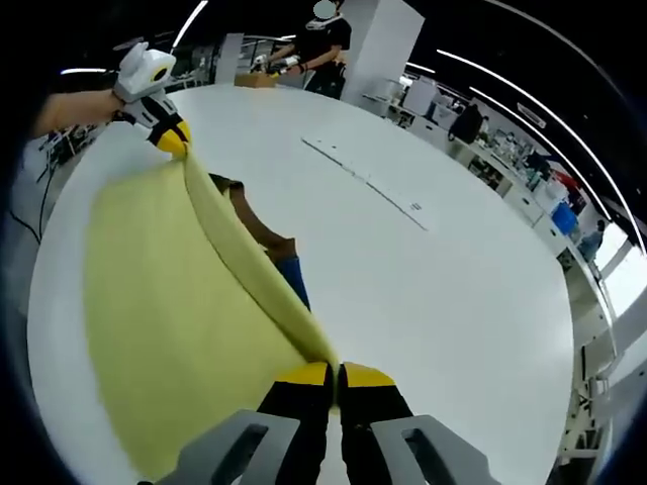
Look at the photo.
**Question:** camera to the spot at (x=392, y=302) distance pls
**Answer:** Roughly 18 centimetres

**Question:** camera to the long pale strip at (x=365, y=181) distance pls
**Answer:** Roughly 30 centimetres

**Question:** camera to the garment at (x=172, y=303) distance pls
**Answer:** Roughly 11 centimetres

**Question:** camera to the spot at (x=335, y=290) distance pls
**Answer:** Roughly 17 centimetres

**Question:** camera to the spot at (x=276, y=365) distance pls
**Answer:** Roughly 12 centimetres

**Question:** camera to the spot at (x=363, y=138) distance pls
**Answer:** Roughly 46 centimetres

